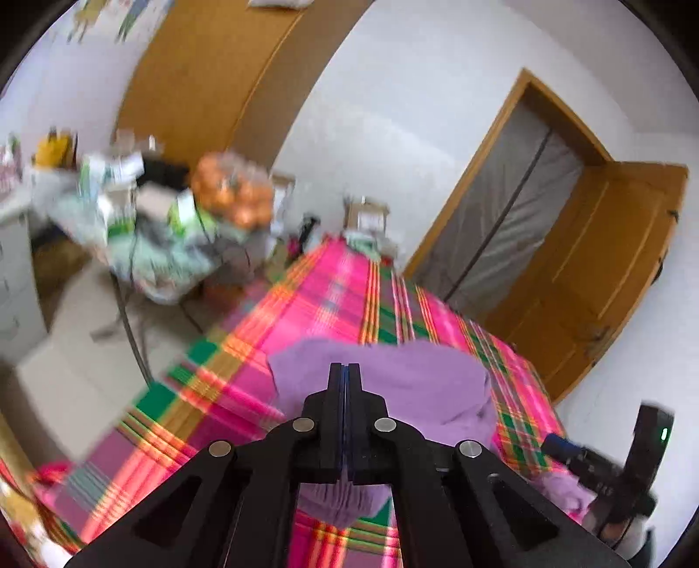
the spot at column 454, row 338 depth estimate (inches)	21.9
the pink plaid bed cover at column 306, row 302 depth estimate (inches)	15.8
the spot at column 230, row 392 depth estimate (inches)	8.8
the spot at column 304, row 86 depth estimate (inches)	41.0
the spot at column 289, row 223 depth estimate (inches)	58.9
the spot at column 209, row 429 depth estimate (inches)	7.2
